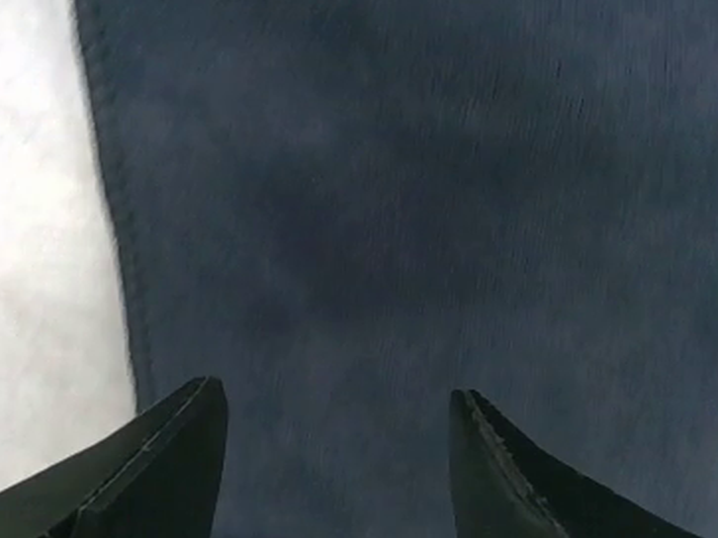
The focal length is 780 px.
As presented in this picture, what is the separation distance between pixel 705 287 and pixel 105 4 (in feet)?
0.527

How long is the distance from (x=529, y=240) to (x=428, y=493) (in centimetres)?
7.8

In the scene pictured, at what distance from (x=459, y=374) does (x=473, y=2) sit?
92 mm

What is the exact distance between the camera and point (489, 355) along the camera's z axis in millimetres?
204

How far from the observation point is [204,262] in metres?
0.189

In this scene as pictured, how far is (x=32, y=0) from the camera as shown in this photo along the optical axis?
16.6 cm

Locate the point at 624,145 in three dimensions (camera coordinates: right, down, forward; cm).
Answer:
(6.3, -2.9, 18.7)

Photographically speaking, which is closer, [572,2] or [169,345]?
[572,2]

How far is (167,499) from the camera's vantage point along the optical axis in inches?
4.28

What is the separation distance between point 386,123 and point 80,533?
12.4 centimetres

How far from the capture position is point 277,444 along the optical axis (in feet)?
0.686

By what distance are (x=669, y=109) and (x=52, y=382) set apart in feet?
0.550

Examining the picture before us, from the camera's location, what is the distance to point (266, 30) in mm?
170

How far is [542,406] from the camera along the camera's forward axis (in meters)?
0.212

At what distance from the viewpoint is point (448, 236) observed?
0.629ft

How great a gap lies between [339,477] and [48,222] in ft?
0.333

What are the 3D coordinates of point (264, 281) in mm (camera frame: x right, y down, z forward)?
(-23, 3, 192)

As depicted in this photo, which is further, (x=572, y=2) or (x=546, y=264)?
(x=546, y=264)

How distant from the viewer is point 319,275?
0.193 m

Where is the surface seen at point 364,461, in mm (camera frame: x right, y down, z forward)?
(2, 53, 213)
